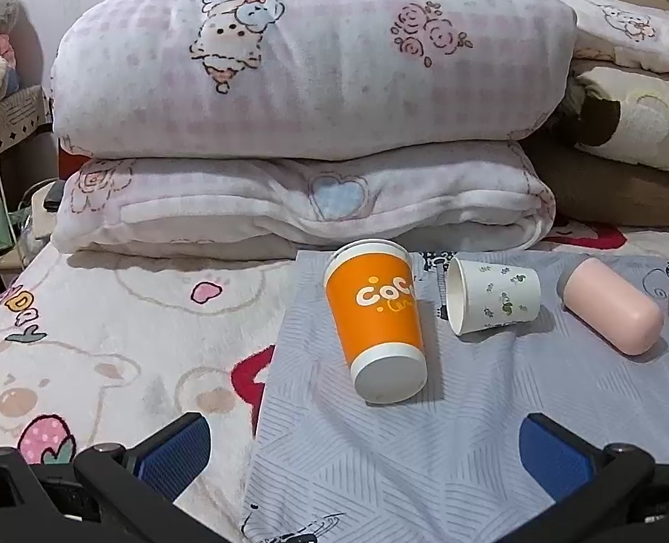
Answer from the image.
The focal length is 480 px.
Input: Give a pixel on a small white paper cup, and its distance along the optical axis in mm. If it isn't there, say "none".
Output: (492, 303), 420 mm
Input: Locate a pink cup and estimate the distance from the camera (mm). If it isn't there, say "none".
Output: (610, 307), 410 mm
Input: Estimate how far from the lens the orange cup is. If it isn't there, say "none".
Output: roughly 379 mm
